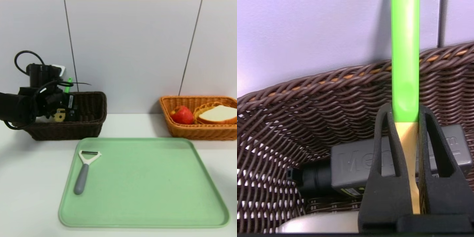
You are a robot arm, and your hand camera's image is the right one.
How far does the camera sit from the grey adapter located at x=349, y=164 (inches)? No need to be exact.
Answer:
About 6 inches.
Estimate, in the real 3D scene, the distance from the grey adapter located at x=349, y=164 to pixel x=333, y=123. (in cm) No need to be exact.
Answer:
About 5 centimetres.
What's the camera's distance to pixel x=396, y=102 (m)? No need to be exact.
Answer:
About 0.12 metres.
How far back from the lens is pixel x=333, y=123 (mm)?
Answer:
About 201 millimetres.
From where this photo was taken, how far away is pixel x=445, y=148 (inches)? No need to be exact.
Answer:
About 4 inches.
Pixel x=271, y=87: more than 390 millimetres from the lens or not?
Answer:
No.
